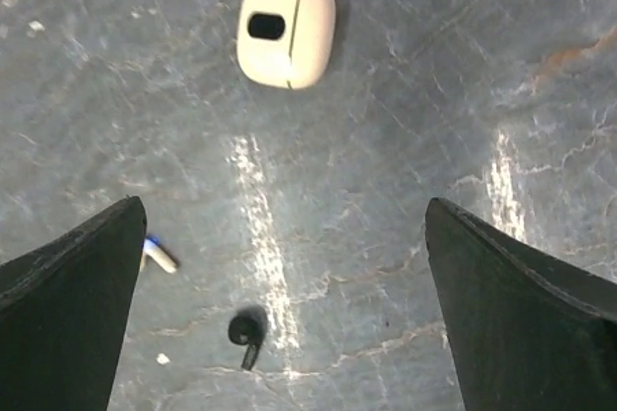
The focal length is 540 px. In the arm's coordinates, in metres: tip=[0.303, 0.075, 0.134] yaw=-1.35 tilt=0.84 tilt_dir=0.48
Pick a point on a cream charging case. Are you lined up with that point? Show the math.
Cream charging case: at (288, 7)
Where the gripper would land, going straight down: (354, 163)
Error right in the picture ≈ -0.025 m
Error up in the picture ≈ 0.072 m
Picture right, in the arm's axes = (cos(yaw), sin(yaw)) = (cos(-1.35), sin(-1.35)) = (0.219, -0.976)
Picture up, in the arm's axes = (-sin(yaw), cos(yaw)) = (0.976, 0.219)
Move = error right × picture right + error up × picture up = -0.025 × (0.219, -0.976) + 0.072 × (0.976, 0.219) = (0.065, 0.040) m
Target = tip + move = (0.303, 0.075) + (0.065, 0.040) = (0.368, 0.115) m
Distance to move = √(0.065² + 0.040²) = 0.076 m
Lined up (within 0.02 m)? 0.076 ≥ 0.02, so no
